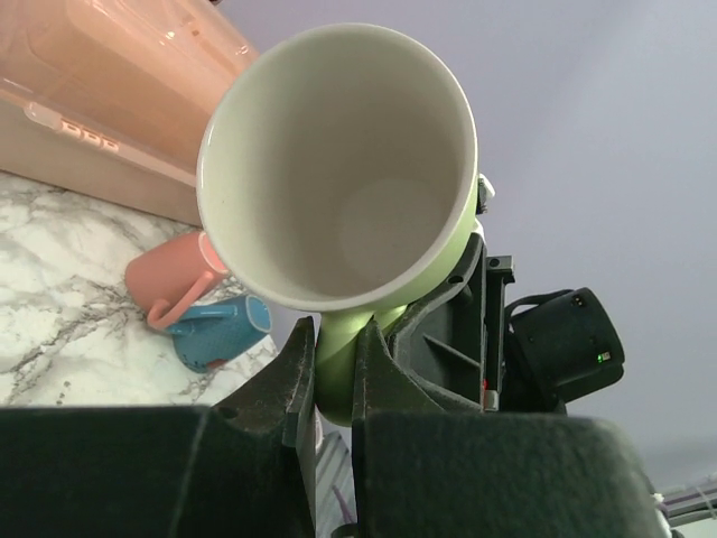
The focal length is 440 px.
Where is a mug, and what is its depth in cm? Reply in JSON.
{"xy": [337, 167], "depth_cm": 17.2}
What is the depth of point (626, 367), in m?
0.670
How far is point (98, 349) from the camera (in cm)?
44.0
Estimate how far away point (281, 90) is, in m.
0.141
